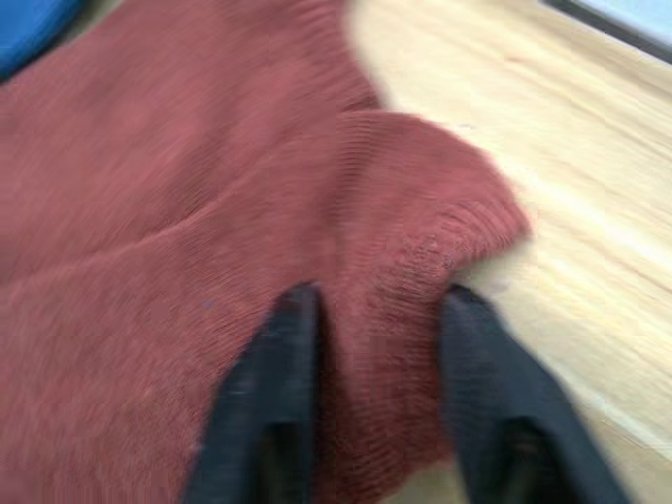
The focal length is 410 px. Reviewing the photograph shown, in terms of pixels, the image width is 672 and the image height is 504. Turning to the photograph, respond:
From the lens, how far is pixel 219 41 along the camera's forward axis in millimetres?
126

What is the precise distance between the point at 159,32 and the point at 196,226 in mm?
71

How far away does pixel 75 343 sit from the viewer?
9.9cm

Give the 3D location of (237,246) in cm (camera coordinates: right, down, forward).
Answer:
(-2.5, -0.1, 10.5)

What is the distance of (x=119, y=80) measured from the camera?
12.9cm

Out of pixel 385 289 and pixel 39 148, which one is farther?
pixel 39 148

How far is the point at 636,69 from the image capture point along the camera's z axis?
0.388 ft

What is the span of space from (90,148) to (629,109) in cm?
15.7

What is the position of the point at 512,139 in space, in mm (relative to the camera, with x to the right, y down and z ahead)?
(50, -31, 116)

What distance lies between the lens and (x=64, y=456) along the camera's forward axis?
89 mm

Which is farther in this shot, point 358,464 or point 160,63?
point 160,63

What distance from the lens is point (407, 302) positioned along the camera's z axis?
3.35 inches

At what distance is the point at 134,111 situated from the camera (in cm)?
12.3

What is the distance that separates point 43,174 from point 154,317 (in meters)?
0.062

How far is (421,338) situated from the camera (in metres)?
0.085

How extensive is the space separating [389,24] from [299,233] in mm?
78

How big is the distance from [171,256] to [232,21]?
76 mm

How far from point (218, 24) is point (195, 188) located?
0.184ft

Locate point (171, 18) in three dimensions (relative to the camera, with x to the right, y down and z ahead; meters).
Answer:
(-0.053, -0.074, 0.131)

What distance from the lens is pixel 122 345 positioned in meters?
0.098
